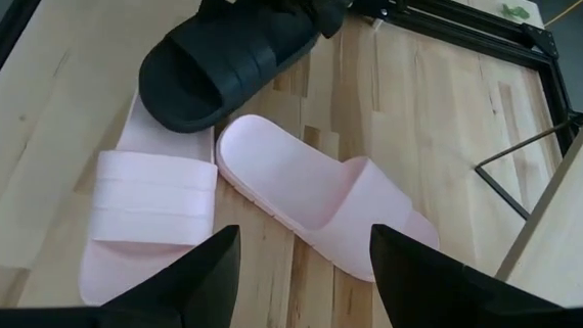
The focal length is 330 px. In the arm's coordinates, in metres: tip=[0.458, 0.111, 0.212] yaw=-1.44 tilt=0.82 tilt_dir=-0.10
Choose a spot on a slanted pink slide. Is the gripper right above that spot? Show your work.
Slanted pink slide: at (327, 196)
Spot straight below the gripper: (234, 300)
Gap right in the image ≈ 0.080 m
Gap up in the image ≈ 0.093 m
Image right, in the arm's axes = (cos(yaw), sin(yaw)) = (cos(-1.44), sin(-1.44)) = (0.130, -0.991)
Image up, in the arm's axes = (-sin(yaw), cos(yaw)) = (0.991, 0.130)
Move = gap right × image right + gap up × image up = 0.080 × (0.130, -0.991) + 0.093 × (0.991, 0.130) = (0.103, -0.067) m
Goal = tip + move = (0.458, 0.111) + (0.103, -0.067) = (0.561, 0.044) m
Length of the move = √(0.103² + (-0.067)²) = 0.123 m
Lined up (within 0.02 m)? 0.123 ≥ 0.02, so no
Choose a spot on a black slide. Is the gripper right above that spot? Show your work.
Black slide: at (225, 52)
Spot straight below the gripper: (234, 300)
Gap right in the image ≈ -0.031 m
Gap up in the image ≈ 0.203 m
Image right, in the arm's axes = (cos(yaw), sin(yaw)) = (cos(-1.44), sin(-1.44)) = (0.130, -0.991)
Image up, in the arm's axes = (-sin(yaw), cos(yaw)) = (0.991, 0.130)
Move = gap right × image right + gap up × image up = -0.031 × (0.130, -0.991) + 0.203 × (0.991, 0.130) = (0.197, 0.057) m
Goal = tip + move = (0.458, 0.111) + (0.197, 0.057) = (0.655, 0.168) m
Length of the move = √(0.197² + 0.057²) = 0.205 m
Lined up (within 0.02 m)? 0.205 ≥ 0.02, so no
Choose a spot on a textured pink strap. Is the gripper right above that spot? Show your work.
Textured pink strap: at (154, 189)
Spot straight below the gripper: (234, 300)
Gap right in the image ≈ -0.075 m
Gap up in the image ≈ 0.079 m
Image right, in the arm's axes = (cos(yaw), sin(yaw)) = (cos(-1.44), sin(-1.44)) = (0.130, -0.991)
Image up, in the arm's axes = (-sin(yaw), cos(yaw)) = (0.991, 0.130)
Move = gap right × image right + gap up × image up = -0.075 × (0.130, -0.991) + 0.079 × (0.991, 0.130) = (0.069, 0.085) m
Goal = tip + move = (0.458, 0.111) + (0.069, 0.085) = (0.527, 0.196) m
Length of the move = √(0.069² + 0.085²) = 0.109 m
Lined up (within 0.02 m)? 0.109 ≥ 0.02, so no
